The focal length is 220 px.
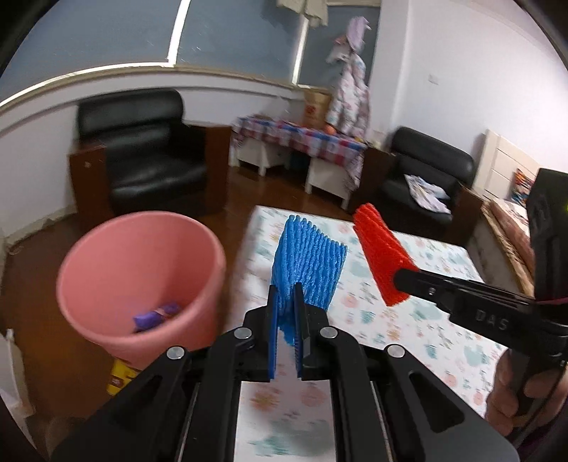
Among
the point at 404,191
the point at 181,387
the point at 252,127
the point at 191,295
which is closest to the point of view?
the point at 181,387

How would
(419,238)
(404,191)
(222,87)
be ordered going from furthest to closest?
1. (222,87)
2. (404,191)
3. (419,238)

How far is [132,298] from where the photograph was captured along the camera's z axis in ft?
1.00

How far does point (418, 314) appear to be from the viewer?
25.5cm

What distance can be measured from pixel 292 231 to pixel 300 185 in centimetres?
185.1

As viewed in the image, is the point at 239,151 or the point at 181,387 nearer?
the point at 181,387

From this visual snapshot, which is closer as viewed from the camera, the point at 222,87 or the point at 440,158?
the point at 440,158

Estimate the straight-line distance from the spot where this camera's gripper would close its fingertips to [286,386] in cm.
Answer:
10.8

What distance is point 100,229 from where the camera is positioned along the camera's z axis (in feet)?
0.78

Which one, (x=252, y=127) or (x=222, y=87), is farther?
(x=252, y=127)

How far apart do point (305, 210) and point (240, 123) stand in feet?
3.64

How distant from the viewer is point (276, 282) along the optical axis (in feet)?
0.40

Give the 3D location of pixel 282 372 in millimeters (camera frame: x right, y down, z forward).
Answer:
(-3, 129, 175)

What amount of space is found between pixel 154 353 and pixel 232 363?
16.4 centimetres

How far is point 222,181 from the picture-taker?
1.23 m

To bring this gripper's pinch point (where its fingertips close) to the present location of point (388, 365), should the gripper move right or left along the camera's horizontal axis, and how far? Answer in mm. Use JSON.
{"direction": "right", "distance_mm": 35}

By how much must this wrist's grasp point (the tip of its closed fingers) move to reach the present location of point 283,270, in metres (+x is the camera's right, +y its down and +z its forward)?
(-0.001, -0.014, -0.004)

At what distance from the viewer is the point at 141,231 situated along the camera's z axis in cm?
29.0

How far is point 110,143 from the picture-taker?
877mm

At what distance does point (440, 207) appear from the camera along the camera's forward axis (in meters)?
1.12

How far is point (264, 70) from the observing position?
5.834 ft

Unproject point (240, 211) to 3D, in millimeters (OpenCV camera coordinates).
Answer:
(-286, -145, 1396)

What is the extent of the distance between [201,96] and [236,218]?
3.671ft

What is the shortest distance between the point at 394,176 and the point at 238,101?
1.54 m

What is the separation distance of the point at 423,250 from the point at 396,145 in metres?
1.59

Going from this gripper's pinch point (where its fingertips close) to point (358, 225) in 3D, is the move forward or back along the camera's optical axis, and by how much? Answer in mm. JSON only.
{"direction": "forward", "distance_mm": 60}

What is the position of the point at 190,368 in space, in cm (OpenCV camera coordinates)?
(-3.5, 4.9, 6.4)
